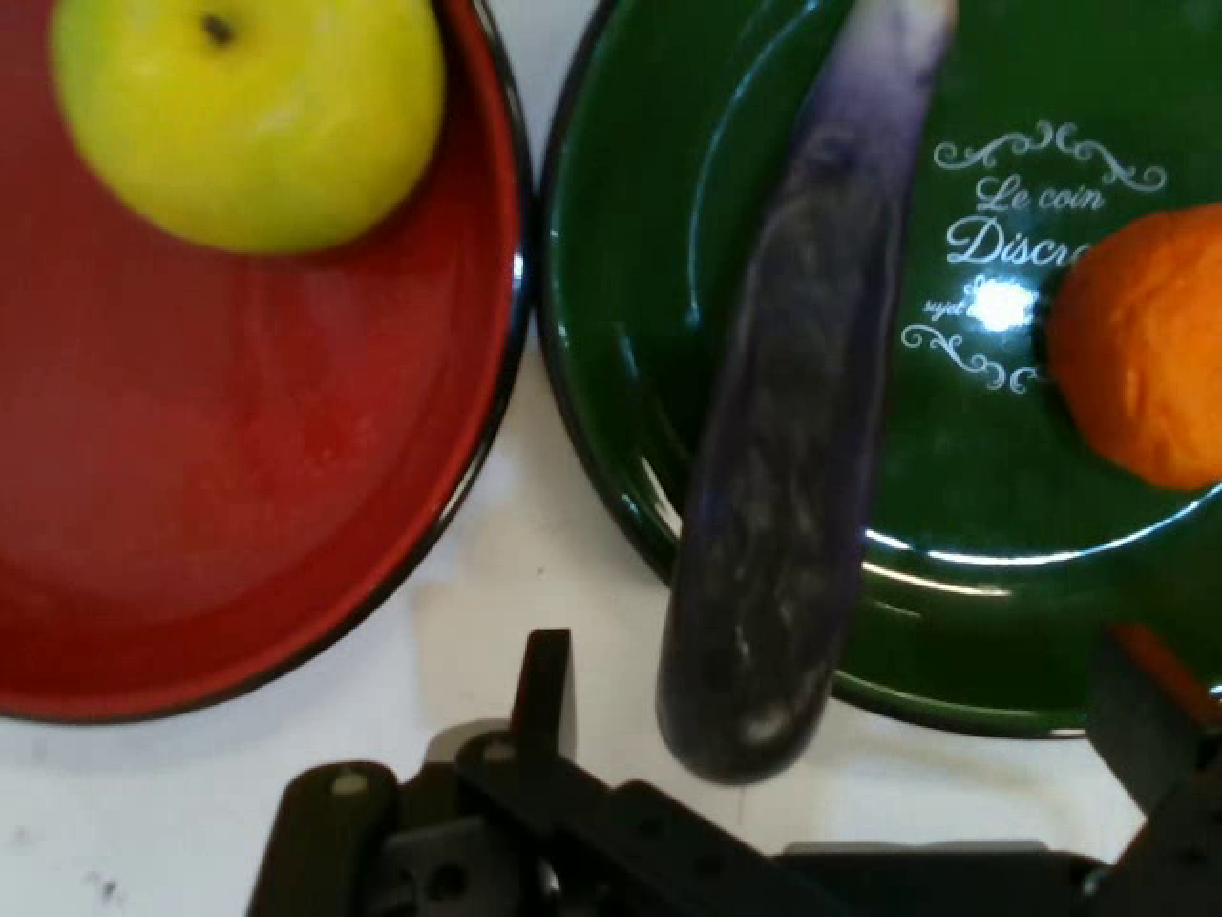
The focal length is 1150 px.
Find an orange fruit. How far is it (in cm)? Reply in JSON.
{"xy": [1146, 346], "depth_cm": 24.1}
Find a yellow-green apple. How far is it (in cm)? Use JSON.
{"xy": [247, 117], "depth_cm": 24.5}
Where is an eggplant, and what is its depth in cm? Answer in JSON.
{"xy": [781, 419], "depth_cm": 24.3}
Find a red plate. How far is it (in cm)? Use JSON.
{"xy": [230, 497], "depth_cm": 32.3}
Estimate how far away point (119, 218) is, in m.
0.321
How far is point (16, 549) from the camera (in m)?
0.332
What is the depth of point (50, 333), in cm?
32.7
